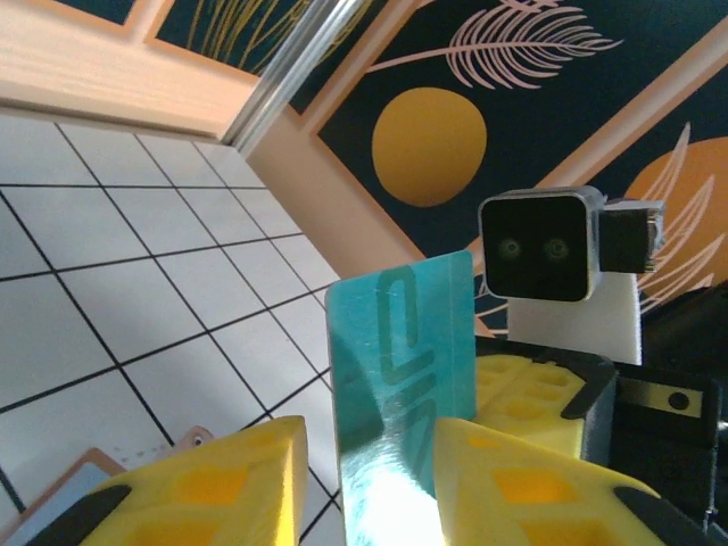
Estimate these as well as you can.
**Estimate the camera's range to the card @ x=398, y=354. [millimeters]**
around 94 mm

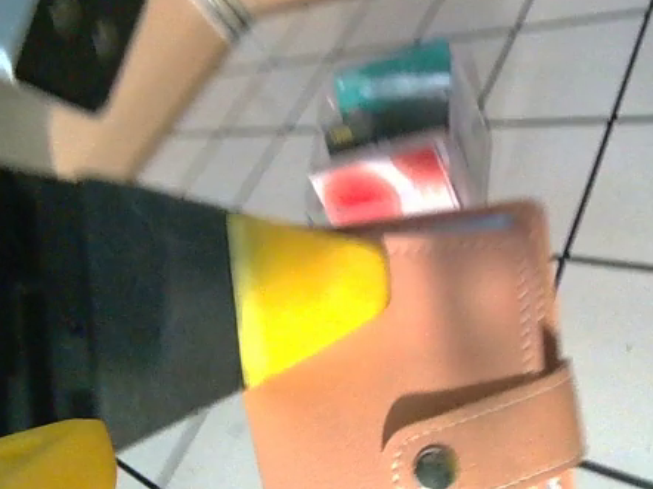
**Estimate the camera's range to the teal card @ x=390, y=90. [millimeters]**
around 373 mm

